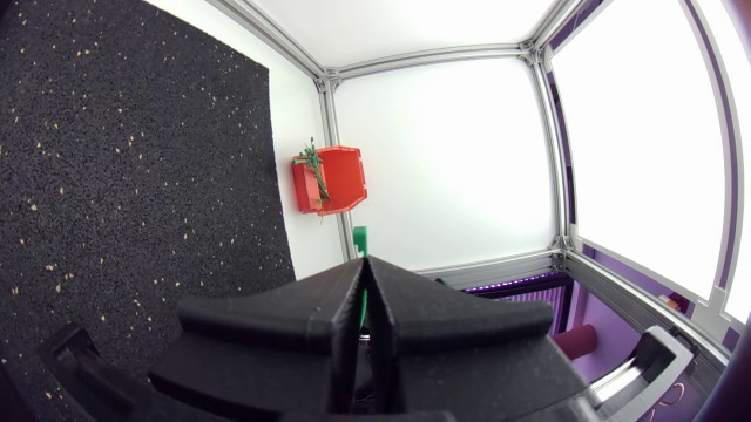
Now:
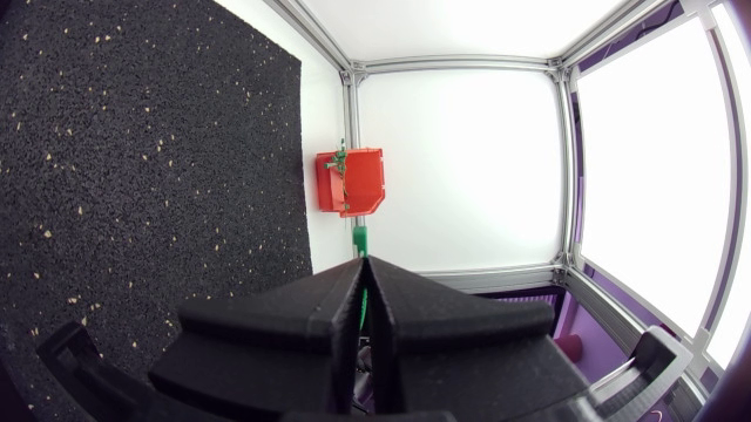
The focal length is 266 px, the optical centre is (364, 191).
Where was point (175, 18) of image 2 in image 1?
[143, 34]
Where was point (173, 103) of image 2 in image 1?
[142, 106]
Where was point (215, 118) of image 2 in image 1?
[182, 119]
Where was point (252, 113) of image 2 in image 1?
[219, 115]
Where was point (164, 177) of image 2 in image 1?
[135, 168]
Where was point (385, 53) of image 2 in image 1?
[356, 57]
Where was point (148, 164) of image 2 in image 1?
[120, 156]
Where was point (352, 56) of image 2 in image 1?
[325, 64]
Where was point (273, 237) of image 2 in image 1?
[246, 232]
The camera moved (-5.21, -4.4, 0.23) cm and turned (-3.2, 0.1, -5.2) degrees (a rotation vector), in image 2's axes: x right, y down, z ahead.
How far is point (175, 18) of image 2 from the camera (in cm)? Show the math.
Match in image 1: (143, 34)
Lens distortion: too large to triangulate
Depth ~ 17.9 cm
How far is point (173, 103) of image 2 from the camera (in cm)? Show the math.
Match in image 1: (142, 106)
Lens distortion: too large to triangulate
Depth ~ 20.2 cm
